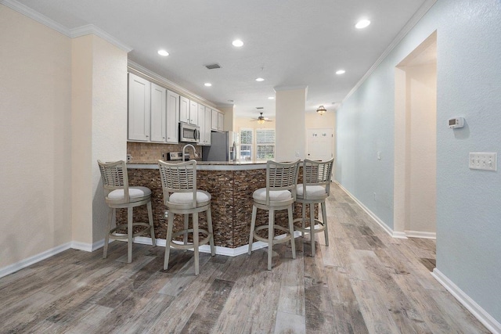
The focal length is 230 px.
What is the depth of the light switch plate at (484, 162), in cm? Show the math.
Endpoints: (468, 161), (496, 161)
True size ~ 19.6 cm
Apparent size = 496 - 468 = 28 px
Distance from the camera = focal length * true size / apparent size = 230 * 19.6 / 28 = 161.0 cm
